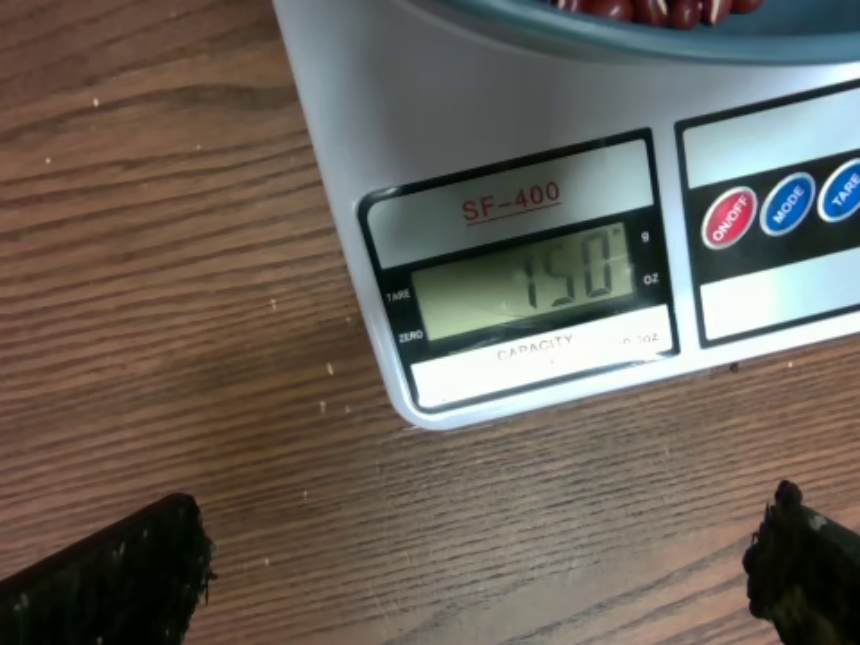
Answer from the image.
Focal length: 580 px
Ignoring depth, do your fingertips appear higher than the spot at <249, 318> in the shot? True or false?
False.
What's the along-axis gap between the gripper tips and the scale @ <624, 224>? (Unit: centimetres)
The scale @ <624, 224> is 6 centimetres ahead.
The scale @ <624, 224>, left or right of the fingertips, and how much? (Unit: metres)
0.03 metres right, approximately.
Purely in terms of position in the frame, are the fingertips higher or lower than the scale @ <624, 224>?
In the frame, the fingertips appear lower than the scale @ <624, 224>.
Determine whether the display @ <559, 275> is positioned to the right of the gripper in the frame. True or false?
true
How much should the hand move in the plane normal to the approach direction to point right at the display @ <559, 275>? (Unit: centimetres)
Go 2 centimetres right and 2 centimetres up.
